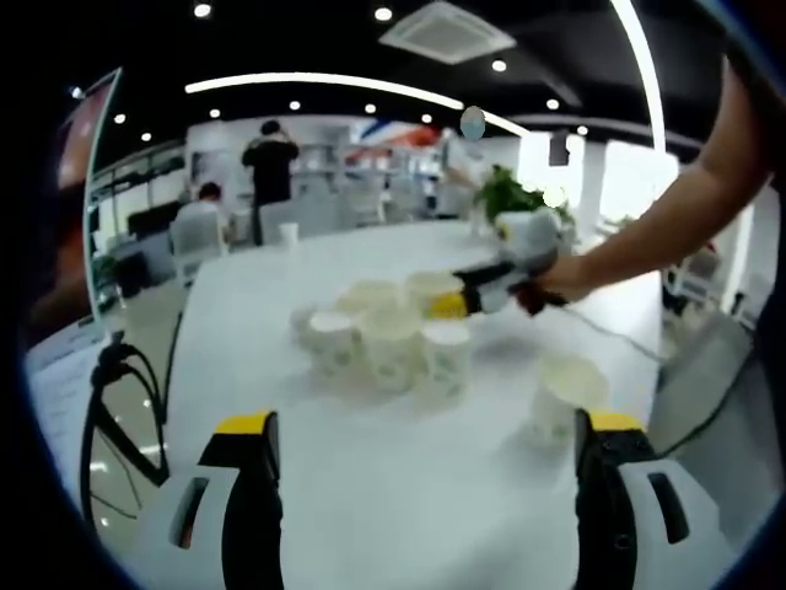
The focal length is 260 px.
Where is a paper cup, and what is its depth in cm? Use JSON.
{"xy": [446, 338], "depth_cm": 26.4}
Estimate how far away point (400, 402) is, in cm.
28.2
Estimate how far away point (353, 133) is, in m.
4.328
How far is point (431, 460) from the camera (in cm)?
21.5
